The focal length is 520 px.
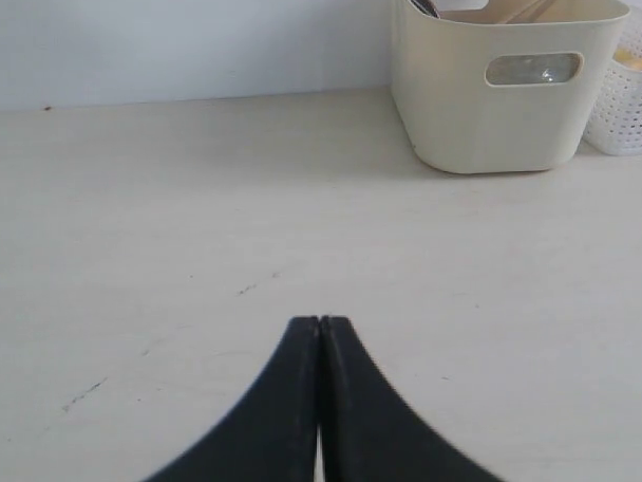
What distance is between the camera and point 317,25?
609 millimetres

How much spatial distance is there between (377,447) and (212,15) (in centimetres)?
60.7

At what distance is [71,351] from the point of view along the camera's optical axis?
34.0 centimetres

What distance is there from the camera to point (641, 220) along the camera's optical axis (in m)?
0.434

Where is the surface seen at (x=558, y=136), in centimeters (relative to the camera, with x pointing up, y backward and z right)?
(9.4, -46.8, 21.3)

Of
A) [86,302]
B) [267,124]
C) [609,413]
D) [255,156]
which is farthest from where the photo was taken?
[267,124]

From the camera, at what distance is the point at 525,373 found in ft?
1.042

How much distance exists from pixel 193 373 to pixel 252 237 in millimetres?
135

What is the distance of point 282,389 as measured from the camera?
0.085 m

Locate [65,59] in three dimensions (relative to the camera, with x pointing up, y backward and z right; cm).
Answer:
(21.2, -60.1, -29.8)

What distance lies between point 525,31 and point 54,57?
1.677ft

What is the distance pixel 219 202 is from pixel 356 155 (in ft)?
0.497

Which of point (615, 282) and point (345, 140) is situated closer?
point (615, 282)

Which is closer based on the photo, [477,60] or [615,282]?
[615,282]

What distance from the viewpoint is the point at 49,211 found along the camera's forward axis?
0.462m

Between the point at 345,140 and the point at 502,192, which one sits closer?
the point at 502,192

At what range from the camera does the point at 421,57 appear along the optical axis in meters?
0.452

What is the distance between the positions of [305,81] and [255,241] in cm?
30.7

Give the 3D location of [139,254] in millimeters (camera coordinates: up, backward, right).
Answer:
(-10, -414, -144)

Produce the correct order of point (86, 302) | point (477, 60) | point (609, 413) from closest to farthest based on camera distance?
point (609, 413) < point (86, 302) < point (477, 60)

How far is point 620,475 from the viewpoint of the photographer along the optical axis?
26.9 cm

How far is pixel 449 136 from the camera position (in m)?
0.469

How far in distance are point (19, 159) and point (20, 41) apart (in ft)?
0.491
